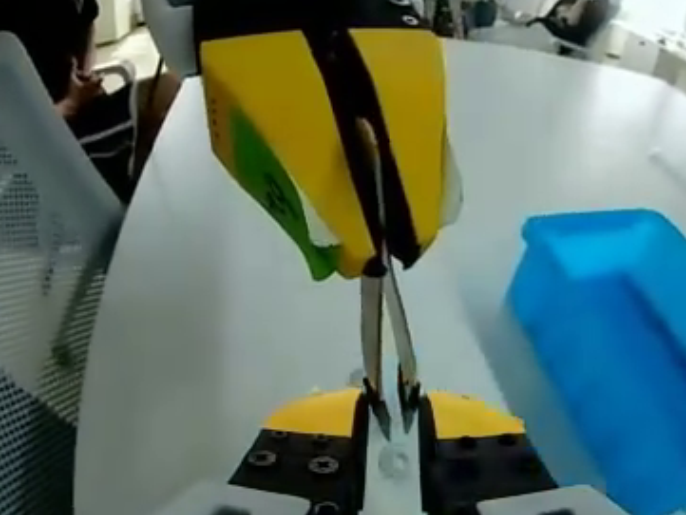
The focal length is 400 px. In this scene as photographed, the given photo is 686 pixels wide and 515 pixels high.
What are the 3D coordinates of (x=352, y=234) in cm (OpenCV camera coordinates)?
(0.2, -0.4, 6.6)

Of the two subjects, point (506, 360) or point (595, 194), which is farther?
point (595, 194)

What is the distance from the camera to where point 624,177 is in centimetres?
34.0

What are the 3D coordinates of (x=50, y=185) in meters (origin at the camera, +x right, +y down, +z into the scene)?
(-0.189, -0.039, 0.205)

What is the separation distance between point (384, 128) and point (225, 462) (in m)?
0.146

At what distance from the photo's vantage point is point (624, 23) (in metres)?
2.379

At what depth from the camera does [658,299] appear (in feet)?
0.669

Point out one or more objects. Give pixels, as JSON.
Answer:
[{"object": "slim metal tweezers", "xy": [371, 301]}]

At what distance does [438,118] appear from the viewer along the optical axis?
72 millimetres

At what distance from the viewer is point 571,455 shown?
0.149 metres

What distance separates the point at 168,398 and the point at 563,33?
2418mm

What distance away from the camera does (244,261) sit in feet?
0.762

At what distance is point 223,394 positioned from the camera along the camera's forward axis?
171 millimetres

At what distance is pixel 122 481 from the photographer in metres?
0.133

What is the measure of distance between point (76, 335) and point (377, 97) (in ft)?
0.731

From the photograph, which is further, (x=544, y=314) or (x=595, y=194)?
(x=595, y=194)

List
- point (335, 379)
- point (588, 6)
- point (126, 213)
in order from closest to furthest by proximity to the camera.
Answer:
point (335, 379) → point (126, 213) → point (588, 6)

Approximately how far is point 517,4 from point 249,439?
3.462 metres
